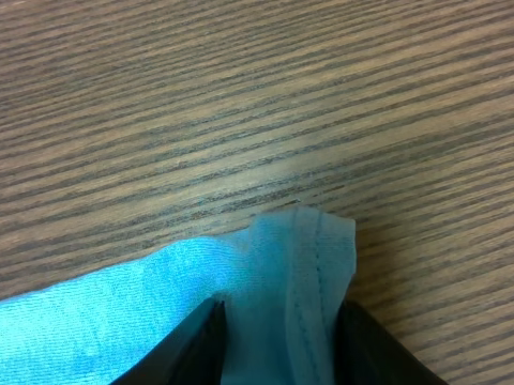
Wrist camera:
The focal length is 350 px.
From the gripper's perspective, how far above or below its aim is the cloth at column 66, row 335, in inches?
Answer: down 0.2 inches
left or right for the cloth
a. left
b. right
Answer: a
